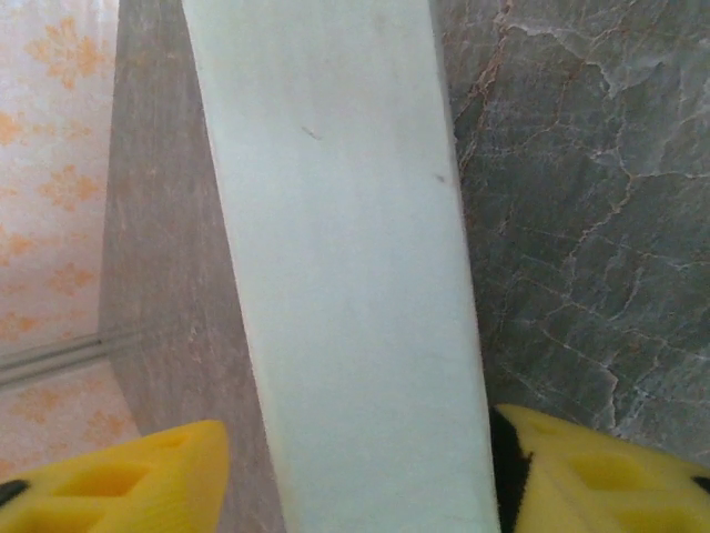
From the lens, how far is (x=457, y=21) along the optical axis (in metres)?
0.146

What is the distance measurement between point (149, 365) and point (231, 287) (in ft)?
0.811

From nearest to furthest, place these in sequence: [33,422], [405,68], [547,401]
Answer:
[405,68], [547,401], [33,422]

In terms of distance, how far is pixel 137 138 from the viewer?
0.377 m

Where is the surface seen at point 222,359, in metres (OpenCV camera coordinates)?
(-0.098, 0.070, 0.335)

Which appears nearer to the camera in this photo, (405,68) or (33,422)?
(405,68)

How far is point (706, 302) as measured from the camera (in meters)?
0.112

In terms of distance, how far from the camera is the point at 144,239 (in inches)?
16.22

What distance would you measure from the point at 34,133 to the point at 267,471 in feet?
1.174

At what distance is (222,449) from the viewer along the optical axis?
0.091m

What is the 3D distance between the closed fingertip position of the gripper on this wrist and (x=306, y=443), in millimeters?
22

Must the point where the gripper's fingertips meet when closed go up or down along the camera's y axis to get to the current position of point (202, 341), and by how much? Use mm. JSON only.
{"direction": "down", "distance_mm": 26}

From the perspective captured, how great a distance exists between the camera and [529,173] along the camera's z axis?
138mm

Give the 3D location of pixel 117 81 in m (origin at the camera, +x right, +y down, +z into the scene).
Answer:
(-0.208, -0.166, 0.387)

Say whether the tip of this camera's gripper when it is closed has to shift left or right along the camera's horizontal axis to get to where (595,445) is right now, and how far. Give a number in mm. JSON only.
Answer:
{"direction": "right", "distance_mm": 40}

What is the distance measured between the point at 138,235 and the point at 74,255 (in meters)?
0.151

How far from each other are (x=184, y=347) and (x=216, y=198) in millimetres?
163

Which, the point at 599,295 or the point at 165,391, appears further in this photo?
the point at 165,391

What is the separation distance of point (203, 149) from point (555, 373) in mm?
250

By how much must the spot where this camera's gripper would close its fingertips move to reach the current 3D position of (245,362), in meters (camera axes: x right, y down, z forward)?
(-0.074, 0.032, 0.214)

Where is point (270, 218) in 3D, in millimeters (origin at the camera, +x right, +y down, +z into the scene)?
(-13, -8, 70)

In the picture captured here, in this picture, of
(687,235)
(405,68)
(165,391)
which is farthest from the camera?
(165,391)

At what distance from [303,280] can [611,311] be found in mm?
103

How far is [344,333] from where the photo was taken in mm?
72

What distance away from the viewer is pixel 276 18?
2.59 inches

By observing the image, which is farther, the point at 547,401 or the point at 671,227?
the point at 547,401

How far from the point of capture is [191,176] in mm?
314
